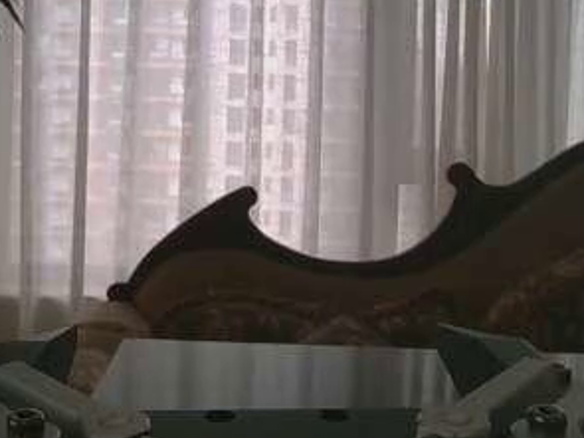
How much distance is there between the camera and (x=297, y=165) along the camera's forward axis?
2.57 m

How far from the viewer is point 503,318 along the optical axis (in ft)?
5.88

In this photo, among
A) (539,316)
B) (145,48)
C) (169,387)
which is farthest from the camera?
(145,48)

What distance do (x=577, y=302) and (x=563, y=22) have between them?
3.966 feet

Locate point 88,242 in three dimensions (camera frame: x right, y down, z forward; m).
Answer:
(-0.671, 0.077, 2.524)

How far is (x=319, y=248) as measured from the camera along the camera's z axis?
2.60 meters

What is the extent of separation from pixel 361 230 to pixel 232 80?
2.130 ft

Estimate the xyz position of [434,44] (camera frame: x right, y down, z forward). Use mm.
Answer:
(464, -576, 2587)

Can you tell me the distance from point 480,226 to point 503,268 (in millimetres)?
127

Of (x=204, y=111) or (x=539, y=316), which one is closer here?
(x=539, y=316)

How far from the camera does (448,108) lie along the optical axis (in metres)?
2.61

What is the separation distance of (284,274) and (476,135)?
1.00 metres

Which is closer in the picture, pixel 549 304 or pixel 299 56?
pixel 549 304

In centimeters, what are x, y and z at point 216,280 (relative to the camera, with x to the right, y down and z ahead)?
(-18.7, 14.8, 191.4)

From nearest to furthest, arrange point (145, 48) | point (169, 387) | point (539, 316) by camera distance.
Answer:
1. point (169, 387)
2. point (539, 316)
3. point (145, 48)

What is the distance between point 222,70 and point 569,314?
4.274ft

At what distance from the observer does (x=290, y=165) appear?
2.57 m

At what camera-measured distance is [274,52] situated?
253.0cm

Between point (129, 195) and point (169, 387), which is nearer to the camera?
point (169, 387)

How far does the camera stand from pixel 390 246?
2.61 metres

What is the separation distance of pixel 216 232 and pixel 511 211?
753 millimetres

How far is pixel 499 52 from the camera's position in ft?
8.57

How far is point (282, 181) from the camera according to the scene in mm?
2570
